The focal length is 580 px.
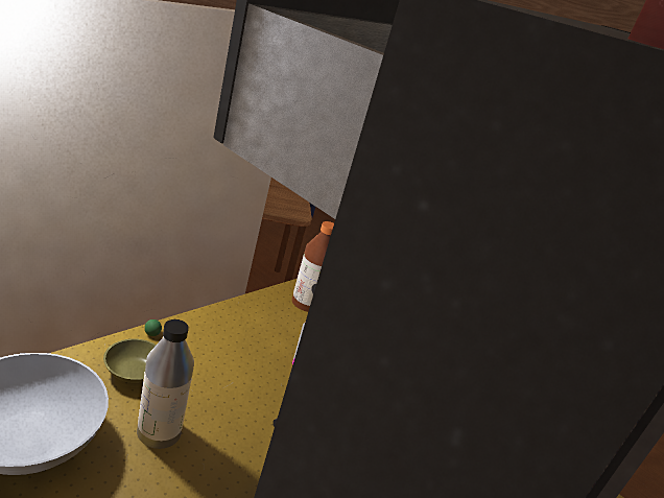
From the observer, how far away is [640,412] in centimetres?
25.8

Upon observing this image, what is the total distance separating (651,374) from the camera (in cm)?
25.2

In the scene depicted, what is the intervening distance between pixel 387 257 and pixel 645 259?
13.2cm

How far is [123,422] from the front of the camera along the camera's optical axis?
2.547 ft

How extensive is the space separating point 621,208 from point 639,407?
86 millimetres

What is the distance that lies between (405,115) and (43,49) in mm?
740

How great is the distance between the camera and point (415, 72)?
0.304 m

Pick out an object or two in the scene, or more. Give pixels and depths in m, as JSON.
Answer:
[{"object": "bowl", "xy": [23, 412], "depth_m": 0.738}, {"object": "bottle", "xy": [166, 387], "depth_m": 0.706}]

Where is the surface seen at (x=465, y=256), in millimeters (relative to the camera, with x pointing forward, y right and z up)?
(303, 68, -4)

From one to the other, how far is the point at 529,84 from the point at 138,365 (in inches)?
30.05

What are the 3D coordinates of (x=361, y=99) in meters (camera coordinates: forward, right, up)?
(0.360, 0.018, 0.093)

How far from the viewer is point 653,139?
0.237 m

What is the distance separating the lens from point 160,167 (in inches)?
43.20

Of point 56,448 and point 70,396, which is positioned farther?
point 70,396

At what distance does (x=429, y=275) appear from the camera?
32.0cm

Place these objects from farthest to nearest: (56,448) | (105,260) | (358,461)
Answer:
(105,260)
(56,448)
(358,461)

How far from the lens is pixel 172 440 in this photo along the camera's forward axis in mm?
760
